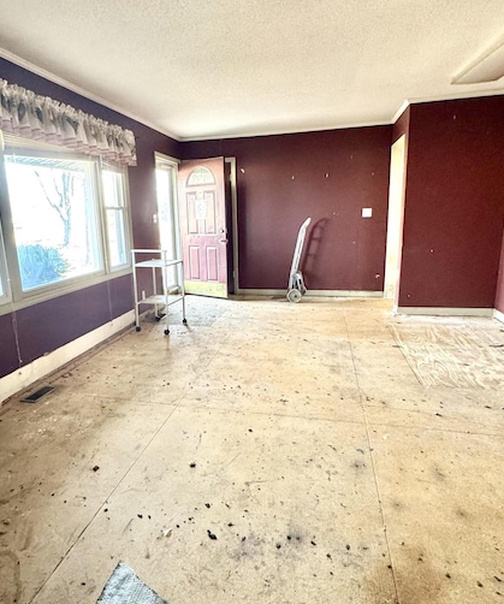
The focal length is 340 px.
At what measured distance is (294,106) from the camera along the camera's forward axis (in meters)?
3.75

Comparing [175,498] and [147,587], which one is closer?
[147,587]

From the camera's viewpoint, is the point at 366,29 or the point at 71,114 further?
the point at 71,114

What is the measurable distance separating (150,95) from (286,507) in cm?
346

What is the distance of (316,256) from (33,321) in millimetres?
4064

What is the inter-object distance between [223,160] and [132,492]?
4.30m

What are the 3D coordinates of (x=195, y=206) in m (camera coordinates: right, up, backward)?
(-0.91, 1.52, -5.05)

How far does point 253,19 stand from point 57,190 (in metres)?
2.12

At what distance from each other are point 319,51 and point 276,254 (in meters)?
3.29

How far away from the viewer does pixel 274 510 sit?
5.66 ft

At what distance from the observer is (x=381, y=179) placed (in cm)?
506

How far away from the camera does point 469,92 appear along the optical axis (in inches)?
145

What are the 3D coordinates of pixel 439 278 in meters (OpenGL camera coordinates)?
(2.16, 0.35, -4.42)

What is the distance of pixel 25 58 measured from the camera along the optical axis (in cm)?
213

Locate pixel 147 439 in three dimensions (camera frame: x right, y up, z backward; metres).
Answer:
(-0.64, -0.79, -2.11)

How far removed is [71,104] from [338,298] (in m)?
4.36

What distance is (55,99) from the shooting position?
252 cm

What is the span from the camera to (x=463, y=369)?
3114 millimetres

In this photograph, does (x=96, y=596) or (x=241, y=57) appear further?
(x=241, y=57)

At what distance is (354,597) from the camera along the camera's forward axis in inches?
55.6

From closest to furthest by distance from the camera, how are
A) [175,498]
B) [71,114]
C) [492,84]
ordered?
[175,498]
[71,114]
[492,84]

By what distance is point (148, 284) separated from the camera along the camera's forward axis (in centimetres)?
439

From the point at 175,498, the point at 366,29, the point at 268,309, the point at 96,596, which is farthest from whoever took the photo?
the point at 268,309
